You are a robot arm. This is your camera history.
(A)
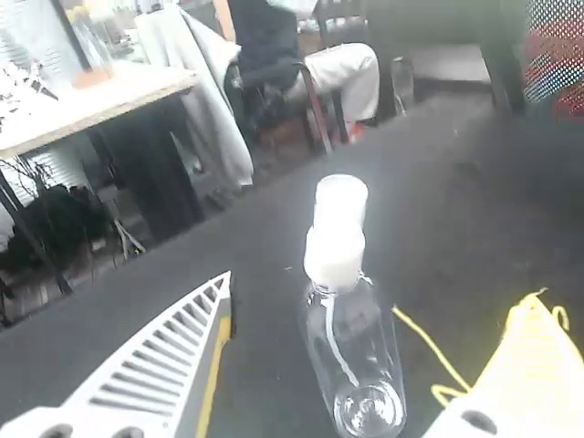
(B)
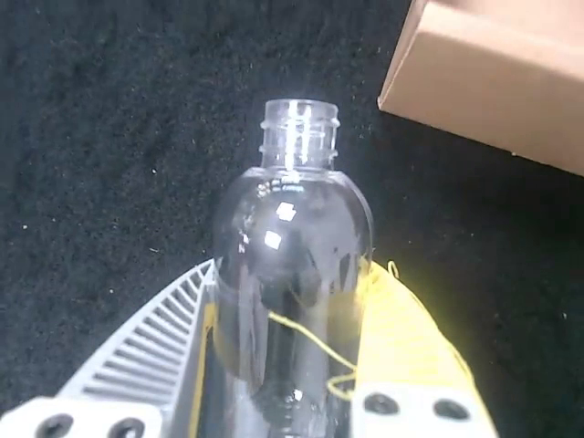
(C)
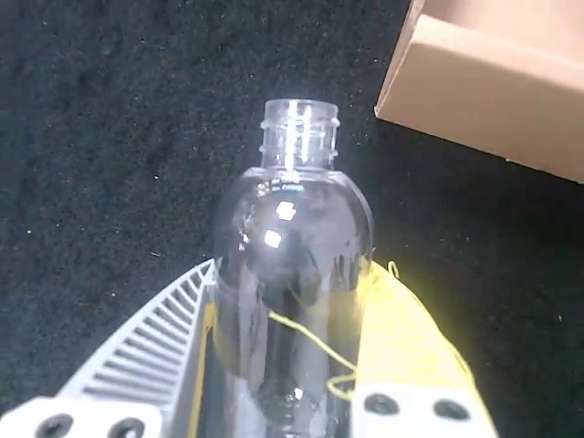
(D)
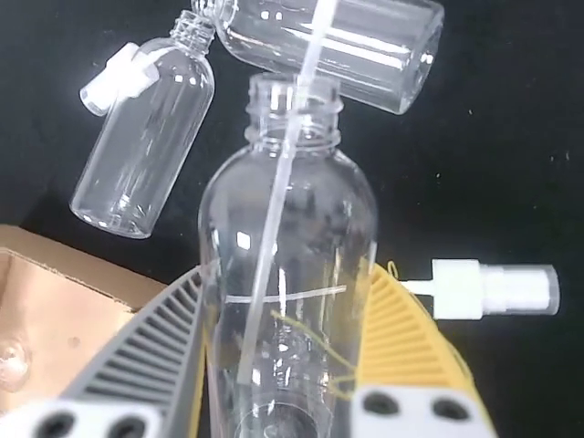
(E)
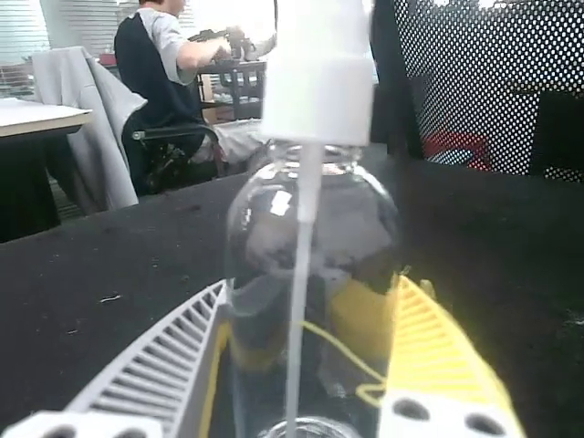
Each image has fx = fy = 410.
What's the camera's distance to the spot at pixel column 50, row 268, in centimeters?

around 27.1 cm

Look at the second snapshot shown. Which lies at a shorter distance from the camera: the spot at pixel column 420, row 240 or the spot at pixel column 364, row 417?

the spot at pixel column 364, row 417

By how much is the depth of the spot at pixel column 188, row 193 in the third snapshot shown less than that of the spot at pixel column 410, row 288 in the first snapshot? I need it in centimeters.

14.1 cm

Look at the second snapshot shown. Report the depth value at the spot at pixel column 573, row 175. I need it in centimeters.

around 14.8 cm

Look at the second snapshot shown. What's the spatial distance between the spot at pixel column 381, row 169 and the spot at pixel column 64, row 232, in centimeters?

around 12.0 cm

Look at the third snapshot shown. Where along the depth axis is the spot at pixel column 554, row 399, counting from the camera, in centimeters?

around 13.5 cm

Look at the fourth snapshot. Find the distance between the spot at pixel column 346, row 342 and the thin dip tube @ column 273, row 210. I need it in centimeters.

around 4.8 cm

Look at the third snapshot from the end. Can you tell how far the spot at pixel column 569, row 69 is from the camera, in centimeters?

around 9.6 cm

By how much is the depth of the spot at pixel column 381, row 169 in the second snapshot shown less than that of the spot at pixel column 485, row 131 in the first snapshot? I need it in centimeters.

31.0 cm

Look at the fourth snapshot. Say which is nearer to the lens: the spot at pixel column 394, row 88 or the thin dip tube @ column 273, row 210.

the thin dip tube @ column 273, row 210

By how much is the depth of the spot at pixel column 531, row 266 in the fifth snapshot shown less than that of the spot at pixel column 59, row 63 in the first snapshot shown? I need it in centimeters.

147.4 cm

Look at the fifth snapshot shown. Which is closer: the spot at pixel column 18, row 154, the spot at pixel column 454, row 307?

the spot at pixel column 454, row 307

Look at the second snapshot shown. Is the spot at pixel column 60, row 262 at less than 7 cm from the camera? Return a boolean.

false

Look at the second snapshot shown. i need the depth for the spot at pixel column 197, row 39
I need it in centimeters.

around 16.7 cm

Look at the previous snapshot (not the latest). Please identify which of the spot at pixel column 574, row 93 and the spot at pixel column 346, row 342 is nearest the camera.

the spot at pixel column 346, row 342

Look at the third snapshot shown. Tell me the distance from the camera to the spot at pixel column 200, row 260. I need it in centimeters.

around 15.2 cm

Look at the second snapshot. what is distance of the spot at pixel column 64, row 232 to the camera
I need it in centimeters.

around 15.6 cm

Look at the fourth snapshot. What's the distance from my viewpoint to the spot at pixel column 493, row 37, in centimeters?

around 19.2 cm

